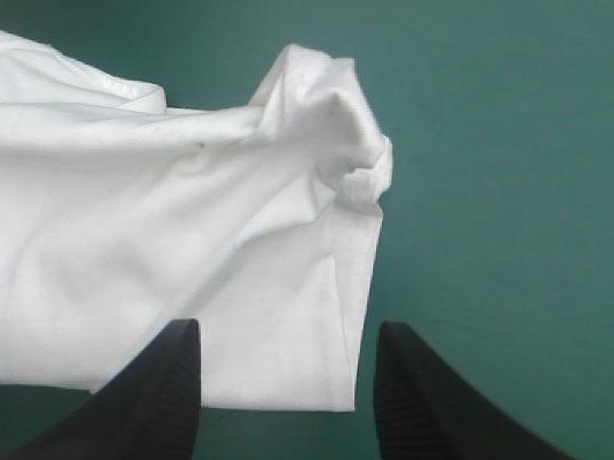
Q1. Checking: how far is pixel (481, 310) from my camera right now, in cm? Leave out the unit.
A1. 26.6

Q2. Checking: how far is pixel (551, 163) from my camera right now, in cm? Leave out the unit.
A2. 26.5

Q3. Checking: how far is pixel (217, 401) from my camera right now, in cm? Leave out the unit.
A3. 26.5

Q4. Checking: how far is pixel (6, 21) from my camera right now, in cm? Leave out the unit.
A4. 27.0

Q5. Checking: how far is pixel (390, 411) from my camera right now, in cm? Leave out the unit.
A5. 10.8

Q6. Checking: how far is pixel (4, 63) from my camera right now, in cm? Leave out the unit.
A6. 26.5

